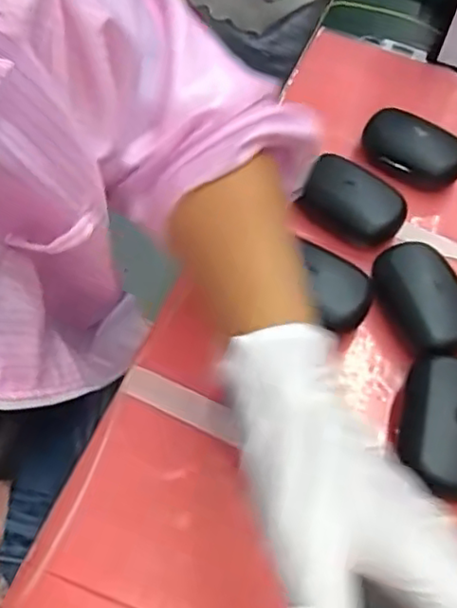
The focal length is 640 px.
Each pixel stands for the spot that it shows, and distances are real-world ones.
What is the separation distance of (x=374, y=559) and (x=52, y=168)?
19.0 cm

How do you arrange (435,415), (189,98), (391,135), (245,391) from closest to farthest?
(245,391), (189,98), (435,415), (391,135)

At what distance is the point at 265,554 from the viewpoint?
1.201 feet

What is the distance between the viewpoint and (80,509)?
14.73 inches

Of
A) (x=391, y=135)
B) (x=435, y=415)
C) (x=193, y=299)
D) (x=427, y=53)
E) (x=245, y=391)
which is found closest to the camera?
(x=245, y=391)

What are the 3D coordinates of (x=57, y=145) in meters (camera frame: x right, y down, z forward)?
(-0.069, -0.064, 0.255)

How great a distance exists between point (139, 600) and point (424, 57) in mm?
559

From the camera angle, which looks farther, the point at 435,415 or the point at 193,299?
the point at 193,299

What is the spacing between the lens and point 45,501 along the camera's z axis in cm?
44.3

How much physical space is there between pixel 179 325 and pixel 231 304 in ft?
0.429

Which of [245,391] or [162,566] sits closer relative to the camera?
[245,391]

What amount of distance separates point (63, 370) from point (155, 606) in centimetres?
13.3

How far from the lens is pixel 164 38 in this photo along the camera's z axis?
0.305m

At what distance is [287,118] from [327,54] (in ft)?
1.173

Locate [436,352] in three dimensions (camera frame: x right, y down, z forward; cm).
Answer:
(13.5, 3.1, 41.5)

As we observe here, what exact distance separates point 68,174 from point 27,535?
0.257 metres

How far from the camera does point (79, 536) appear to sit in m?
0.368

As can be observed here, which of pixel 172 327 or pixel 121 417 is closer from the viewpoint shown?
pixel 121 417

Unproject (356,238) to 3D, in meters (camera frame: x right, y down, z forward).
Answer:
(0.098, -0.050, 0.481)

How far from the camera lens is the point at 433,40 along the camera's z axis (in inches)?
25.85

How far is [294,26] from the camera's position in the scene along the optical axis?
1086mm

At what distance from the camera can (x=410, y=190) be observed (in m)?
0.525

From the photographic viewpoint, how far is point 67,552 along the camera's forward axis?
364 millimetres
